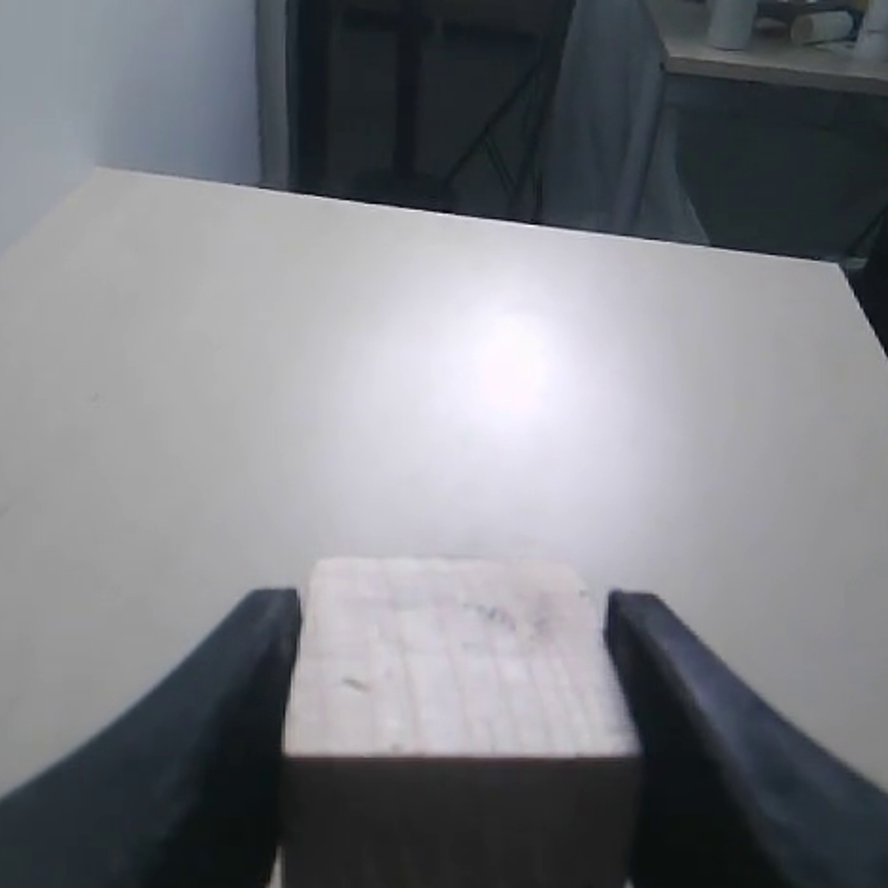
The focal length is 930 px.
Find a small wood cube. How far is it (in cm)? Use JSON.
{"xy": [461, 773], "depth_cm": 8.4}
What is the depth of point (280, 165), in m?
1.51
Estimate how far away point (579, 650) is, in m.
0.10
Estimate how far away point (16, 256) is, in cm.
74.0
